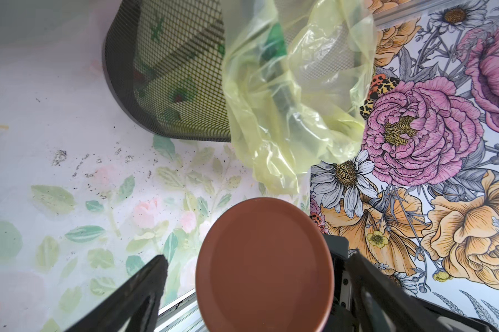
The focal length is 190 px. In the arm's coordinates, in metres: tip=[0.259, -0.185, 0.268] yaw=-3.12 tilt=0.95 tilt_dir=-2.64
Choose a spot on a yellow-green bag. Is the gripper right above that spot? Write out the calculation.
Yellow-green bag: pixel (272, 122)
Spot straight below the gripper: (211, 240)
Gap right in the picture ≈ 0.020 m
Gap up in the picture ≈ 0.070 m
Picture right, in the arm's axes = (cos(yaw), sin(yaw)) = (cos(-3.12), sin(-3.12)) = (-1.000, -0.022)
Picture up, in the arm's axes = (-sin(yaw), cos(yaw)) = (0.022, -1.000)
Move = gap right × picture right + gap up × picture up = 0.020 × (-1.000, -0.022) + 0.070 × (0.022, -1.000) = (-0.018, -0.070) m
Goal = tip + move = (0.259, -0.185) + (-0.018, -0.070) = (0.241, -0.255) m
Length of the move = √((-0.018)² + (-0.070)²) = 0.072 m
Lined up (within 0.02 m)? 0.072 ≥ 0.02, so no
